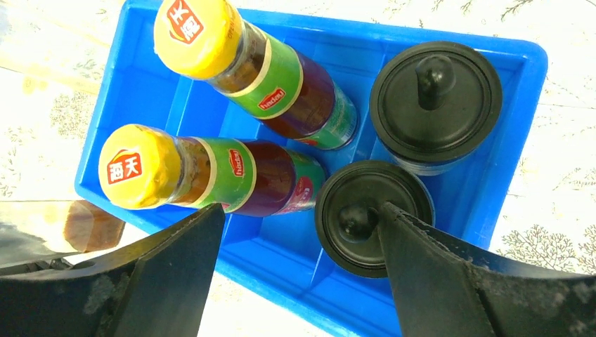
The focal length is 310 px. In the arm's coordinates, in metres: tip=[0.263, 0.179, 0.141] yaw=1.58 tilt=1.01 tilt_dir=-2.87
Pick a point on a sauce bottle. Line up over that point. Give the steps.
Sauce bottle: pixel (214, 48)
Going straight down, the gripper lands at: (314, 207)
Offset right in the image ~ -0.007 m
Offset up in the image ~ 0.057 m
Image right, in the arm's axes = (cos(yaw), sin(yaw)) = (cos(1.58), sin(1.58)) = (-0.009, 1.000)
Image up, in the arm's axes = (-sin(yaw), cos(yaw)) = (-1.000, -0.009)
Move = offset right * image right + offset up * image up = -0.007 * (-0.009, 1.000) + 0.057 * (-1.000, -0.009) = (-0.057, -0.008) m
New position = tip + move = (0.263, 0.179) + (-0.057, -0.008) = (0.206, 0.171) m
Length of the move = sqrt((-0.057)**2 + (-0.008)**2) = 0.058 m
Lined up to begin with (within 0.02 m)? 0.058 >= 0.02, so no
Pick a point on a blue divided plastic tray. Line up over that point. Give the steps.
Blue divided plastic tray: pixel (274, 259)
Going straight down, the gripper lands at: (314, 207)
Offset right in the image ~ -0.065 m
Offset up in the image ~ -0.046 m
Image right, in the arm's axes = (cos(yaw), sin(yaw)) = (cos(1.58), sin(1.58)) = (-0.009, 1.000)
Image up, in the arm's axes = (-sin(yaw), cos(yaw)) = (-1.000, -0.009)
Move = offset right * image right + offset up * image up = -0.065 * (-0.009, 1.000) + (-0.046) * (-1.000, -0.009) = (0.047, -0.065) m
New position = tip + move = (0.263, 0.179) + (0.047, -0.065) = (0.310, 0.114) m
Length of the move = sqrt(0.047**2 + (-0.065)**2) = 0.080 m
Lined up to begin with (within 0.02 m)? 0.080 >= 0.02, so no
